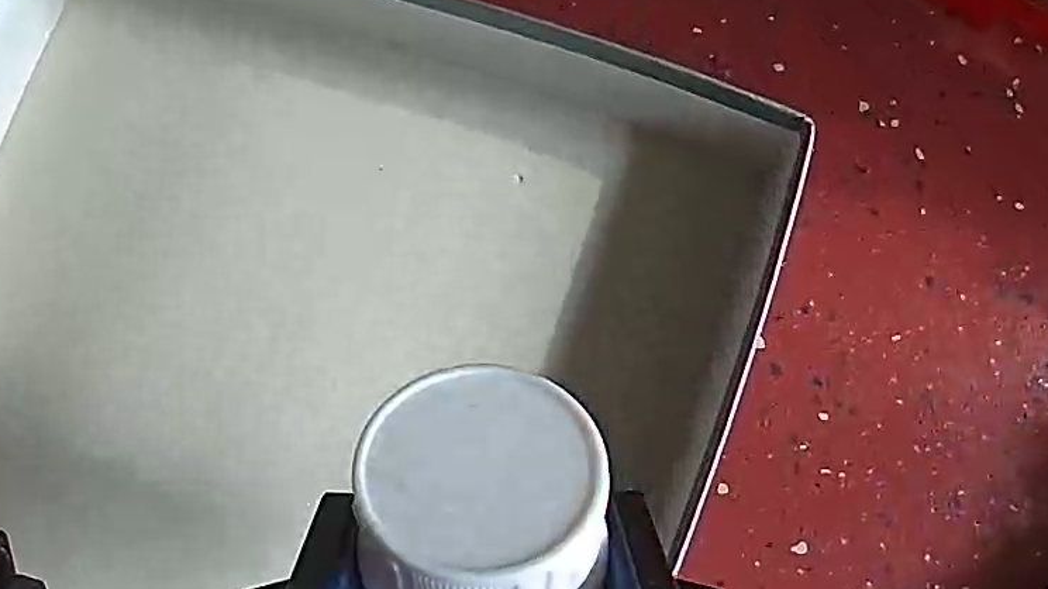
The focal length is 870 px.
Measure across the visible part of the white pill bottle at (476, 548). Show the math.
Real size ≈ 2.9 cm
Edges: (357, 548), (607, 548)
Size in the image = 607 - 357 = 250 px
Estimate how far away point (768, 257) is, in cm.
16.9
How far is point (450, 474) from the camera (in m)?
0.10
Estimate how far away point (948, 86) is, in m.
0.21
